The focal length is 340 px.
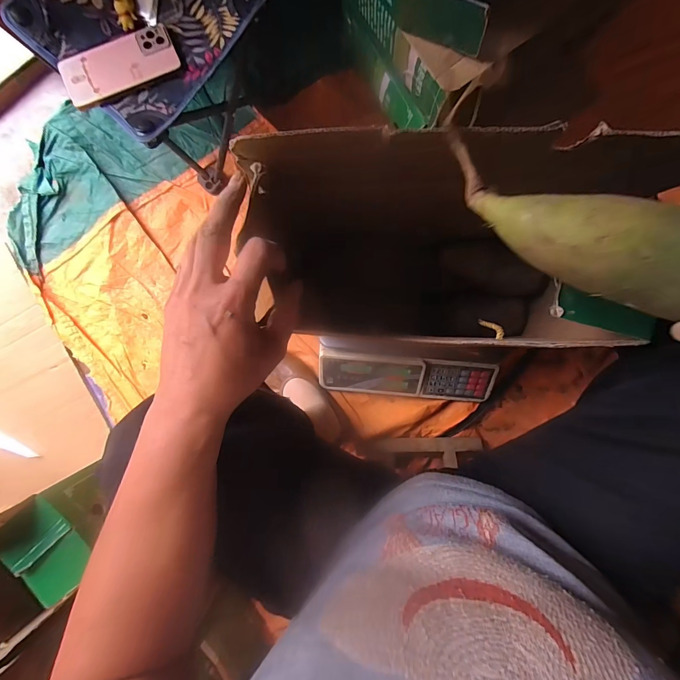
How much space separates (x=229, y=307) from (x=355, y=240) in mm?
291

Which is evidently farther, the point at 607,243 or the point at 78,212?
the point at 78,212

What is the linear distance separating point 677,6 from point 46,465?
1.57m

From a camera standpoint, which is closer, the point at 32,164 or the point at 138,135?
the point at 138,135

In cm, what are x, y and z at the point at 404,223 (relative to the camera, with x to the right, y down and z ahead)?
(8.6, -15.5, 44.9)

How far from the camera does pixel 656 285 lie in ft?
0.58

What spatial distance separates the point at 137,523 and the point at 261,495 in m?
0.28

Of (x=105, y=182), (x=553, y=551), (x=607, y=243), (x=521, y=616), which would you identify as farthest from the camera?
(x=105, y=182)

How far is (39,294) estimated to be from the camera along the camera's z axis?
0.72m

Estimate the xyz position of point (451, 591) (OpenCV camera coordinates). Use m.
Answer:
(0.073, 0.164, 0.220)

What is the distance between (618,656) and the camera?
0.576 feet

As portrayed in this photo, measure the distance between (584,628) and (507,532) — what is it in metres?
0.09

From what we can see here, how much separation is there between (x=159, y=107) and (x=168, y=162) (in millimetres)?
241

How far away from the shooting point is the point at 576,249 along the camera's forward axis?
7.29 inches

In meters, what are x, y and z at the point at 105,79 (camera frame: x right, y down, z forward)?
(-0.338, -0.376, 0.488)

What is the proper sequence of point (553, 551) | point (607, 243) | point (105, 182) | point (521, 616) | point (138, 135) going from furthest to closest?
point (105, 182), point (138, 135), point (553, 551), point (521, 616), point (607, 243)

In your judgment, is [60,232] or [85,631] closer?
[85,631]

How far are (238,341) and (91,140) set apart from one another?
76.3 cm

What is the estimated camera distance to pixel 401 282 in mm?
475

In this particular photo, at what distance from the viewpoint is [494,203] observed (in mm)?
214

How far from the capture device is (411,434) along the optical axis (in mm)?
688

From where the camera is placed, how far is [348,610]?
0.21 m

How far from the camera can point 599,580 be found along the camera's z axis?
30.3 centimetres
